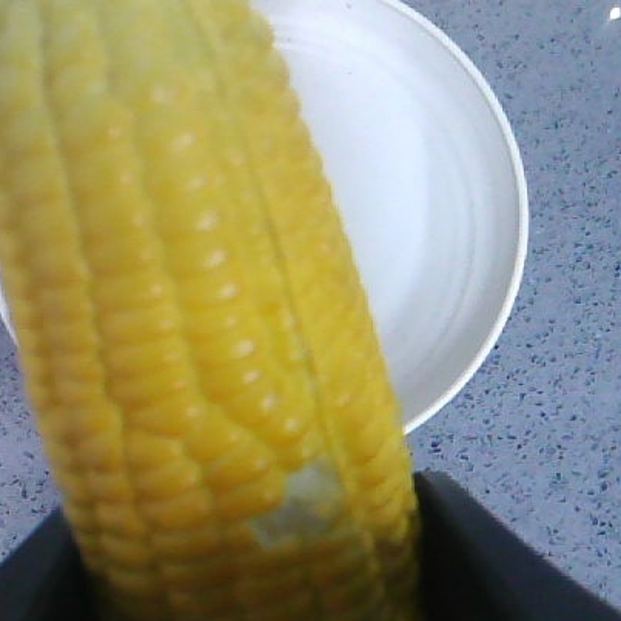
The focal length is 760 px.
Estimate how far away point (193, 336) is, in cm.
8.3
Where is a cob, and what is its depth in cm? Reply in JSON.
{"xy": [210, 393], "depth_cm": 8.4}
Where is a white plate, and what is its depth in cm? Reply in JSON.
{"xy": [412, 134], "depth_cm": 29.7}
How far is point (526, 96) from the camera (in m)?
0.309
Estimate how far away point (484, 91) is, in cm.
28.3
